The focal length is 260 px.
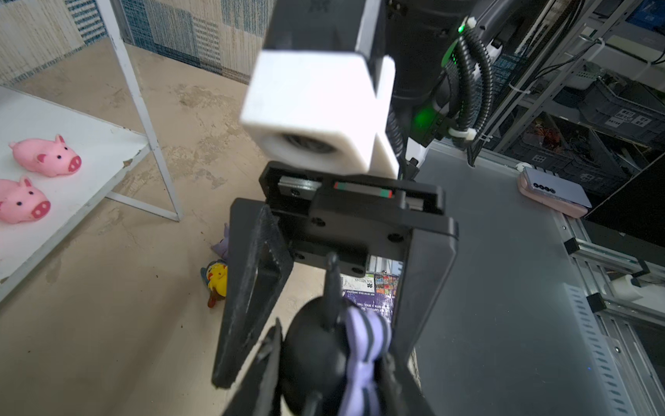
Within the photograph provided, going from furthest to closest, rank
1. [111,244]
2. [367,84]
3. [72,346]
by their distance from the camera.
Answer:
[111,244], [72,346], [367,84]

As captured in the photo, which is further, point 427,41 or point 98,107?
point 98,107

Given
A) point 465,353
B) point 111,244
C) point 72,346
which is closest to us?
point 72,346

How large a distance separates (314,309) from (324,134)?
5.4cm

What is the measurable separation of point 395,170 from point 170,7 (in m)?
0.81

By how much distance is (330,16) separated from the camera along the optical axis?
0.06 metres

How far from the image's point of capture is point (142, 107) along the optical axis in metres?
0.27

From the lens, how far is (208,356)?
1.135 feet

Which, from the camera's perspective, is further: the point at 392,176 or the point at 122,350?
the point at 122,350

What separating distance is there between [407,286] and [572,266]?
0.69 metres

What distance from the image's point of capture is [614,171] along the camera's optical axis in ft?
6.40

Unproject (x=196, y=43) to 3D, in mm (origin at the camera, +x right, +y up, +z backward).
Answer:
(-372, 423, -691)

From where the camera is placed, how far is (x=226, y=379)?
0.12m

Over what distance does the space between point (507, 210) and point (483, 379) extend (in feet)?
1.25

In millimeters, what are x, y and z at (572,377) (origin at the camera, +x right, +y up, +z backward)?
(396, -258, -442)

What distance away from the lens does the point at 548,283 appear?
537mm

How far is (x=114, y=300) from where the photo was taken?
35.5 cm

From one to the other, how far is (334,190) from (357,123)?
0.237 feet

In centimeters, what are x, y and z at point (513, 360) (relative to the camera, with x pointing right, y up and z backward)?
(29.5, -23.0, -43.4)

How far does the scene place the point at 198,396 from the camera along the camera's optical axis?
0.32m

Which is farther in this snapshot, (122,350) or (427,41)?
(122,350)

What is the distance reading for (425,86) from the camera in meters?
0.15

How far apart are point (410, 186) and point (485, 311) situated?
0.45 meters
